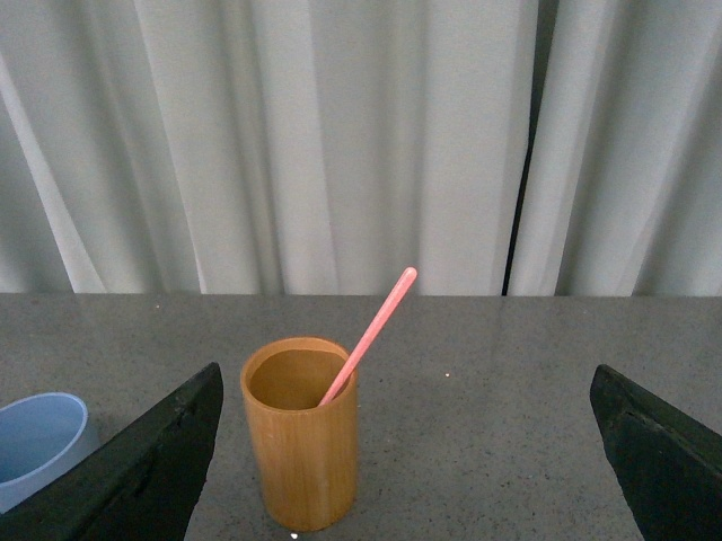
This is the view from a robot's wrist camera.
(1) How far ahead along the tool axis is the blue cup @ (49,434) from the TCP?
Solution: 156 mm
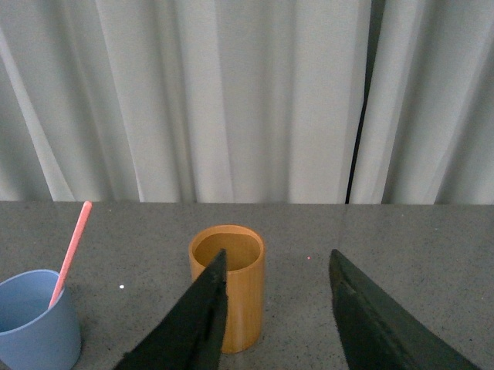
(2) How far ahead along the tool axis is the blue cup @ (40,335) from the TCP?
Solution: 98 mm
